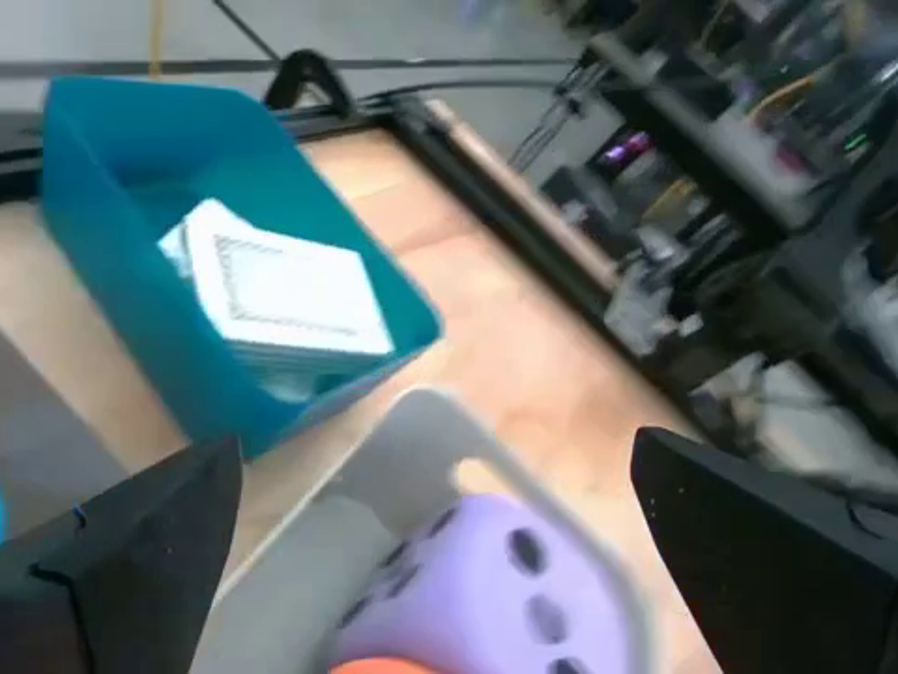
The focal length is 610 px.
- the purple die @ (476, 581) horizontal side vs hand: right
- camera range to the purple die @ (476, 581) (millimetres): 195
